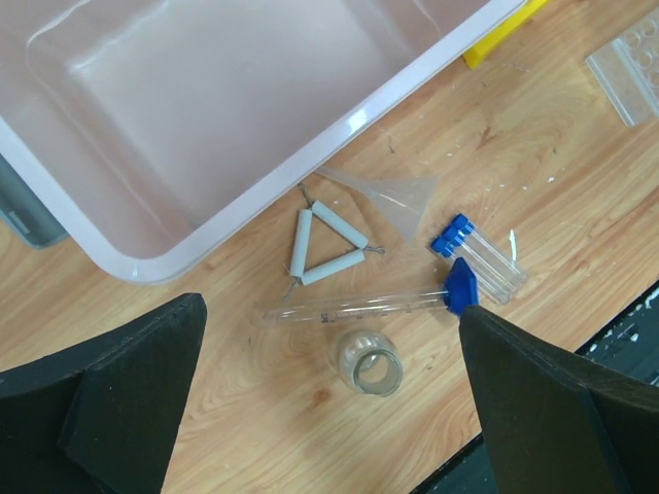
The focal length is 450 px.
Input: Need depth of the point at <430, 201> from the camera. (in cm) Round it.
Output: 38 centimeters
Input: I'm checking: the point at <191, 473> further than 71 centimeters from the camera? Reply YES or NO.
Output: NO
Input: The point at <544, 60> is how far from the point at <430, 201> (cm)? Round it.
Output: 16 centimeters
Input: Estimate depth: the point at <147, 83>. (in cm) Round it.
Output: 35 centimeters
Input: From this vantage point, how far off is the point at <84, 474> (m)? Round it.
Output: 0.08 meters
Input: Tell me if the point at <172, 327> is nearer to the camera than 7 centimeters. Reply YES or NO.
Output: NO
